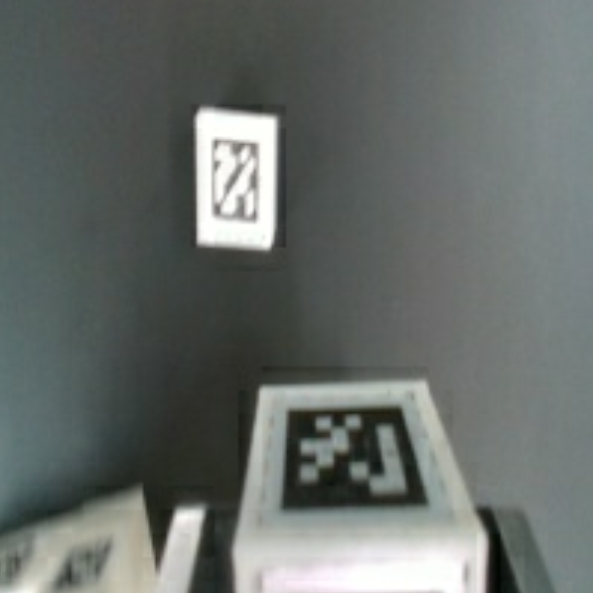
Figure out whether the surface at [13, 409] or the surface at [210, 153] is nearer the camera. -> surface at [210, 153]
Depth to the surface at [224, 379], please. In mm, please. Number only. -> 236
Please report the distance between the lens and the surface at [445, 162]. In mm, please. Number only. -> 223
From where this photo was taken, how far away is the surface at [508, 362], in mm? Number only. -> 234
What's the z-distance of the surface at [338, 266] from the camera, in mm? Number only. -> 229
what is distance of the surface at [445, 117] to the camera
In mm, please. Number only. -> 220
